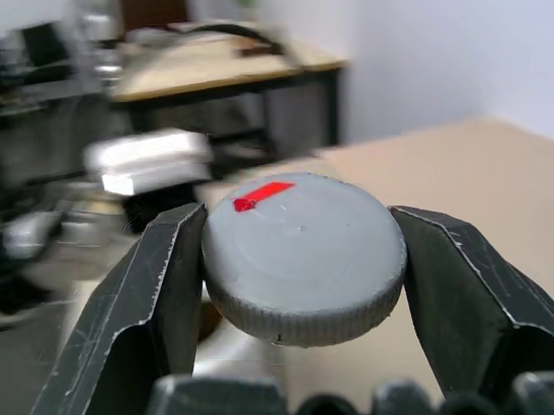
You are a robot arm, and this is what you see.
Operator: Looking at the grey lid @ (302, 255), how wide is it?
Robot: 1.7 in wide.
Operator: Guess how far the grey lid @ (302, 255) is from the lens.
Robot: It's roughly 3.4 in from the lens.
